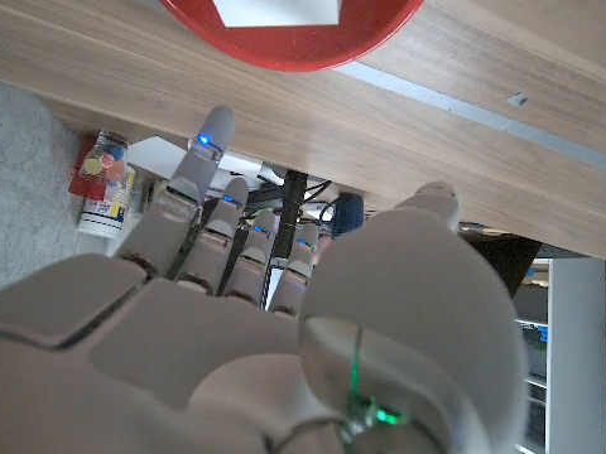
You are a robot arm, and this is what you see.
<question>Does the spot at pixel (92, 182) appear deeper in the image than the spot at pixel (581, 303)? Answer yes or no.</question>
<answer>No.</answer>
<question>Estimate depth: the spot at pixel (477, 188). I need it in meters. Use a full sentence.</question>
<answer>In camera coordinates, the spot at pixel (477, 188) has a depth of 0.460 m.</answer>
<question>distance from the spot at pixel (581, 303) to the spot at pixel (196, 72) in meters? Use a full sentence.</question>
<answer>The actual distance between the spot at pixel (581, 303) and the spot at pixel (196, 72) is close to 2.171 m.</answer>
